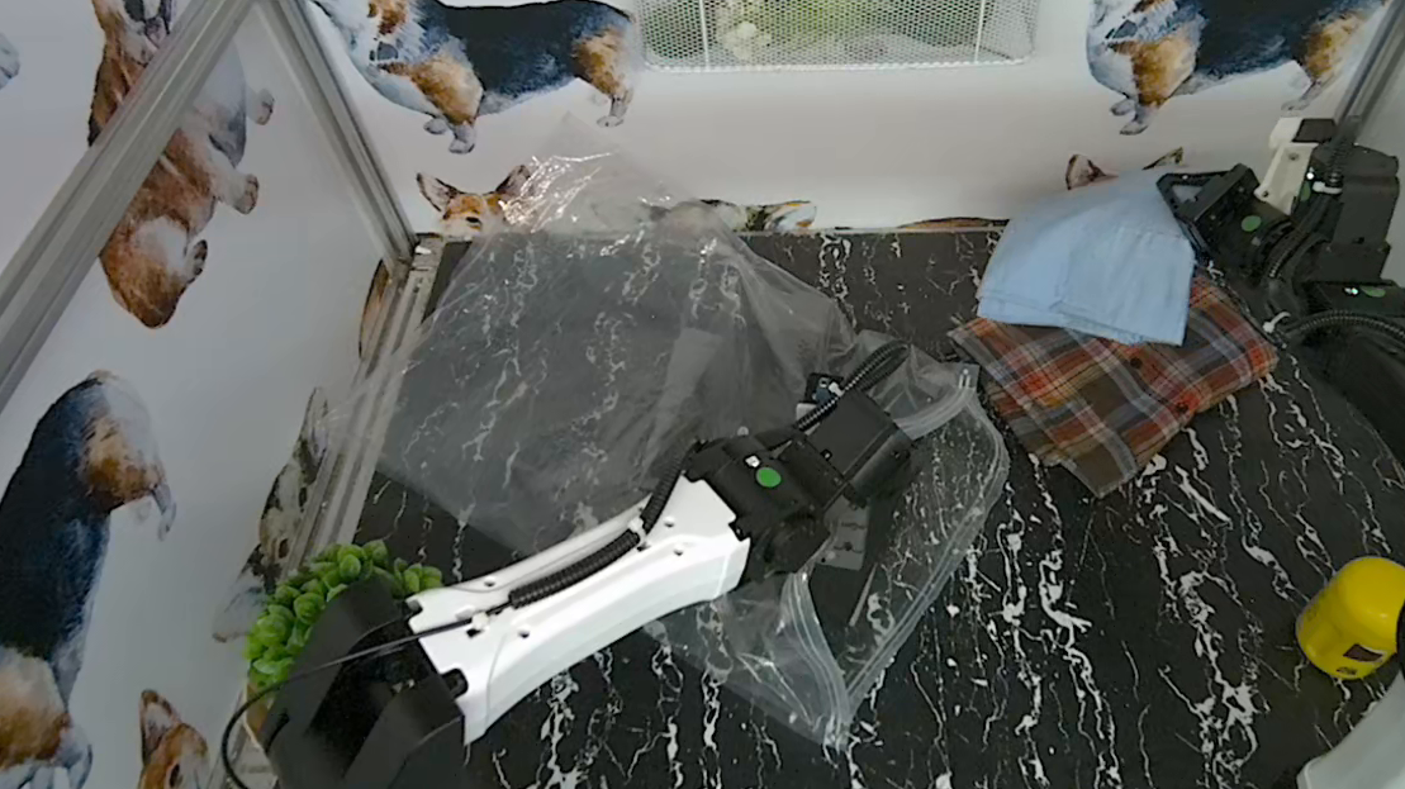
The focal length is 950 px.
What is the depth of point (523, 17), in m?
1.028
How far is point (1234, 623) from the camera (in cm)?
90.8
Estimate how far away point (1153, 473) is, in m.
1.013
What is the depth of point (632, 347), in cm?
112.0
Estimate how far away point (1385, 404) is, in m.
0.595
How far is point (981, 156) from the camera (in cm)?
120.6
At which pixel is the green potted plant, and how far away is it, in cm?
(366, 566), 75.9 cm
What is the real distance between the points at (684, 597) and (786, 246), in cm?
74.8
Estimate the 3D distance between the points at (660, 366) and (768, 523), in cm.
57.6
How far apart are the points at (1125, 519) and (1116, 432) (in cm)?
9.4
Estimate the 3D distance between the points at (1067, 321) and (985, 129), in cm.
32.6
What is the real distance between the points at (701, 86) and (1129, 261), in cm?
53.1
